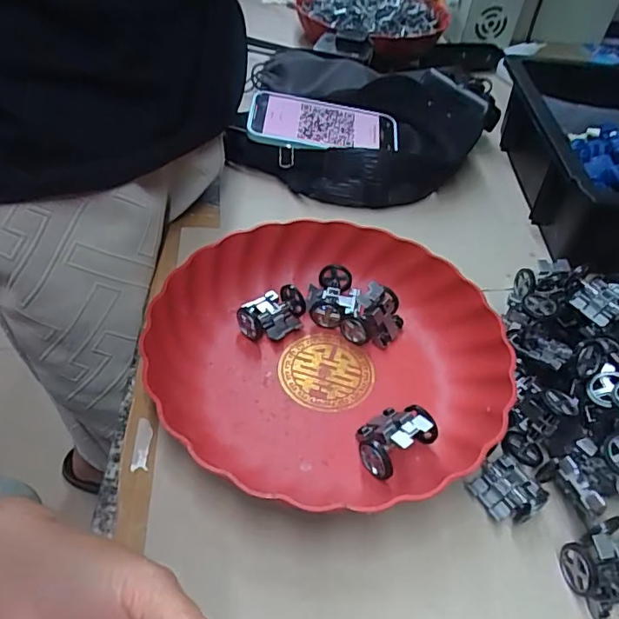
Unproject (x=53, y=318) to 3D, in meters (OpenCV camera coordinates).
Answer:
(-0.195, 0.007, 0.408)

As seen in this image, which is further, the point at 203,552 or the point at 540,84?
the point at 540,84

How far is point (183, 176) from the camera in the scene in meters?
0.480

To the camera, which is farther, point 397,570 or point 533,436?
point 533,436

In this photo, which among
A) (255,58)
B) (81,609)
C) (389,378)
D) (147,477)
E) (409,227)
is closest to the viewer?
(81,609)

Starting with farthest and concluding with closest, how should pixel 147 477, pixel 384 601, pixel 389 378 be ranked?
1. pixel 389 378
2. pixel 147 477
3. pixel 384 601

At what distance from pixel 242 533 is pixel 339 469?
0.235 ft

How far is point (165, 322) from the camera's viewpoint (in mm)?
380

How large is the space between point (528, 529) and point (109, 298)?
342mm

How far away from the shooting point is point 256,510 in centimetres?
32.9

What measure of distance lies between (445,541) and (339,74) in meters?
0.556

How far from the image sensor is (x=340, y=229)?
45.6 centimetres

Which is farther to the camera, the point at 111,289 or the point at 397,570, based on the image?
the point at 111,289

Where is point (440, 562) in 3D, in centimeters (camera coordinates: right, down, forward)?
(7.7, 15.0, 31.6)

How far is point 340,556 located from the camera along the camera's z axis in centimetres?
31.4

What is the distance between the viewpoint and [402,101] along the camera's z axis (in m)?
0.663

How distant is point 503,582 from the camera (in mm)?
309

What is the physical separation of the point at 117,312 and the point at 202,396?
11.5cm

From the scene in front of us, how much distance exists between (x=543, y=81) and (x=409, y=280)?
359 mm

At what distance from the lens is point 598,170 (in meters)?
0.584

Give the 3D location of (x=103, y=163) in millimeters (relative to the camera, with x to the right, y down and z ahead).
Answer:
(-141, -100, 364)

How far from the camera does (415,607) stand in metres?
0.297

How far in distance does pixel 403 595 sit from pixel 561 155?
0.369 m
